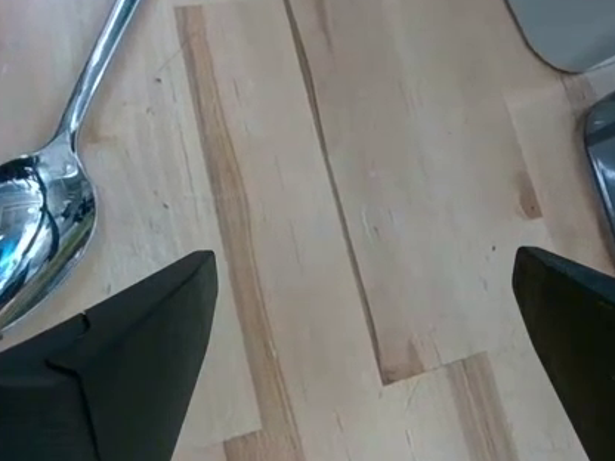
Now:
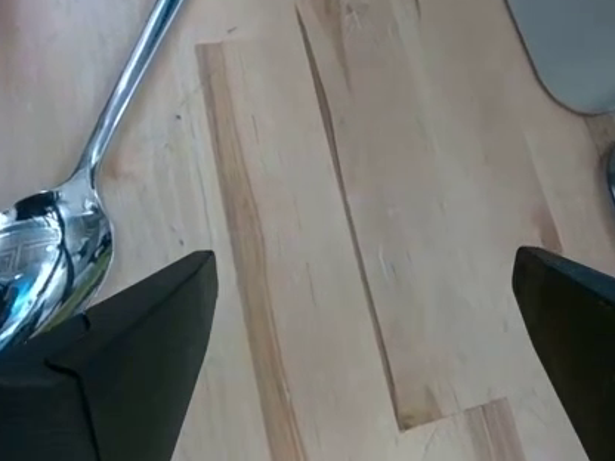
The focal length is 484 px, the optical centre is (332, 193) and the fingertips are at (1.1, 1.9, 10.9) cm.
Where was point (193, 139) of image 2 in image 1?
[175, 103]
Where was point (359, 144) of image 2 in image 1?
[341, 106]
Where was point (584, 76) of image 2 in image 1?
[567, 33]
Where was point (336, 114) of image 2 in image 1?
[317, 77]
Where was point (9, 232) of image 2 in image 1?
out of view
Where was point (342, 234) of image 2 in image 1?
[325, 196]
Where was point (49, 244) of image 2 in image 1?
[31, 206]
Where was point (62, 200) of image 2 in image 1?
[42, 163]
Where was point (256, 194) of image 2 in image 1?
[239, 157]
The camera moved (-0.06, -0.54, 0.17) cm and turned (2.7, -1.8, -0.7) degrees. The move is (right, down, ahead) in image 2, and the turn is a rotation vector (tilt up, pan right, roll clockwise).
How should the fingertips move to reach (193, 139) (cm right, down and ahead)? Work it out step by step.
In image 1: (175, 103)
Lens distortion: small
Corrected for the turn = (175, 103) rotated by (-2.7, 1.8, 0.7) degrees = (194, 125)
Parallax in y = 125 - 139 = -14 px
Pixels from centre = 125 - 193 = -68 px
Depth = (focal length * move down - pixels from centre * move ahead) / parallax = (484 * (-0.54) - (-68) * 0.17) / (-14) = (-261.36 - (-11.56)) / (-14) = -249.8 / (-14) = 17.8 cm
Right of the camera = (x - centre x) * depth / focal length = (193 - 332) * 17.8 / 484 = -5.1 cm
Down from the camera = (y - centre y) * depth / focal length = (139 - 193) * 17.8 / 484 = -2.0 cm
From the fingertips = (right, down, depth) - fingertips = (-5.1, -2.0, 17.8) - (1.1, 1.9, 10.9) = (-6.2, -3.9, 6.9) cm
Between the fingers? no
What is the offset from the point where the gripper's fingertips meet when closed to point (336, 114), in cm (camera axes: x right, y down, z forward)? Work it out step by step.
In image 1: (317, 77)
Lens distortion: small
Corrected for the turn = (317, 77) rotated by (-2.7, 1.8, 0.7) degrees = (334, 101)
Parallax in y = 101 - 114 = -13 px
Pixels from centre = 101 - 193 = -92 px
Depth = (focal length * move down - pixels from centre * move ahead) / parallax = (484 * (-0.54) - (-92) * 0.17) / (-13) = (-261.36 - (-15.64)) / (-13) = -245.72 / (-13) = 18.9 cm
Right of the camera = (x - centre x) * depth / focal length = (336 - 332) * 18.9 / 484 = 0.2 cm
Down from the camera = (y - centre y) * depth / focal length = (114 - 193) * 18.9 / 484 = -3.1 cm
From the fingertips = (right, down, depth) - fingertips = (0.2, -3.1, 18.9) - (1.1, 1.9, 10.9) = (-0.9, -5.0, 8.0) cm
Between the fingers? no
